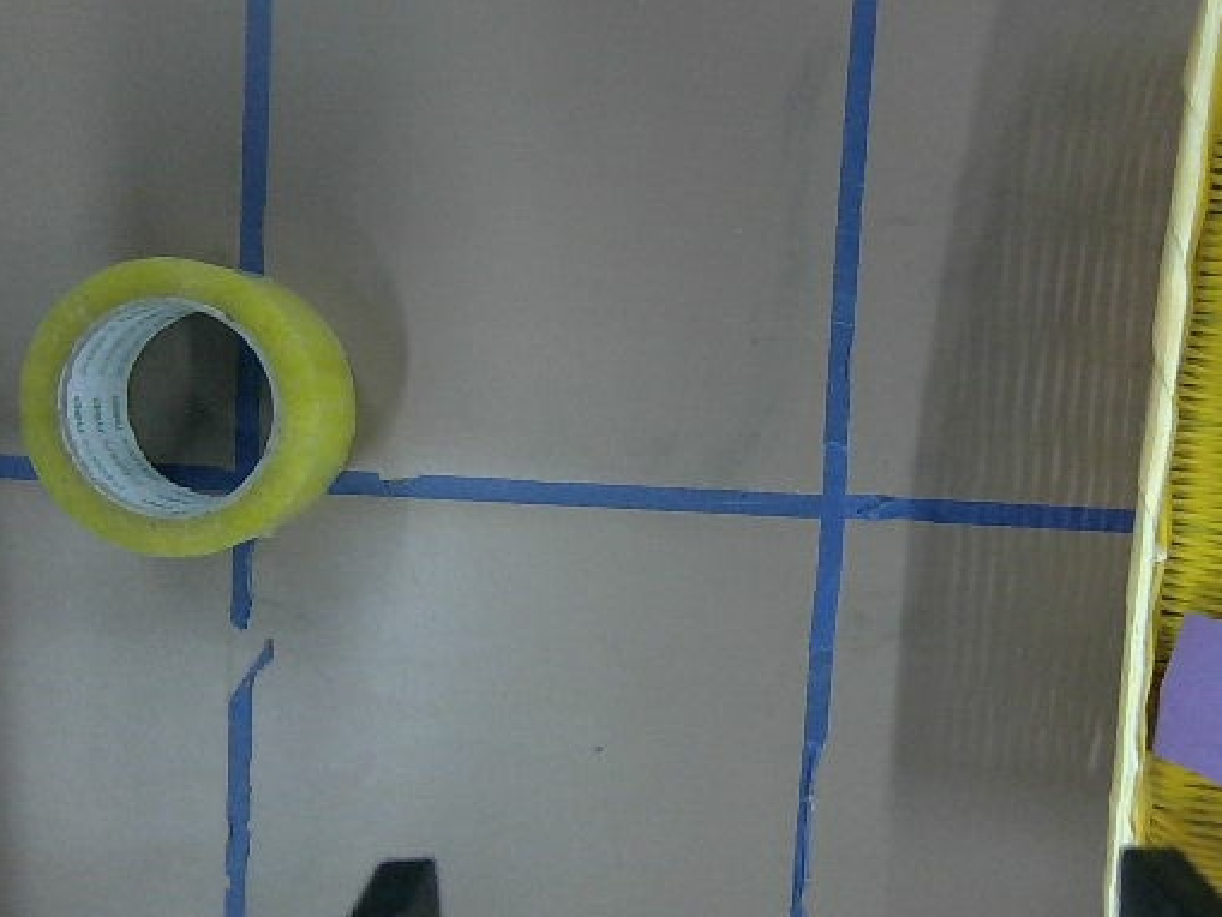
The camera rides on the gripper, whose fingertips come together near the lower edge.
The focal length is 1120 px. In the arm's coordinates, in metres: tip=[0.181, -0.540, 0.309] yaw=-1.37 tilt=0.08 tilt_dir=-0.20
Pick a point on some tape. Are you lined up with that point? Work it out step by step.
Tape: at (94, 469)
Going straight down, the gripper lands at: (702, 595)
Offset right in the picture ≈ -0.228 m
Offset up in the picture ≈ 0.059 m
Picture right, in the arm's axes = (cos(yaw), sin(yaw)) = (cos(-1.37), sin(-1.37)) = (0.199, -0.980)
Picture up, in the arm's axes = (-sin(yaw), cos(yaw)) = (0.980, 0.199)
Move = offset right × picture right + offset up × picture up = -0.228 × (0.199, -0.980) + 0.059 × (0.980, 0.199) = (0.012, 0.235) m
Goal = tip + move = (0.181, -0.540) + (0.012, 0.235) = (0.193, -0.305) m
Distance to move = √(0.012² + 0.235²) = 0.235 m
Lined up (within 0.02 m)? 0.235 ≥ 0.02, so no
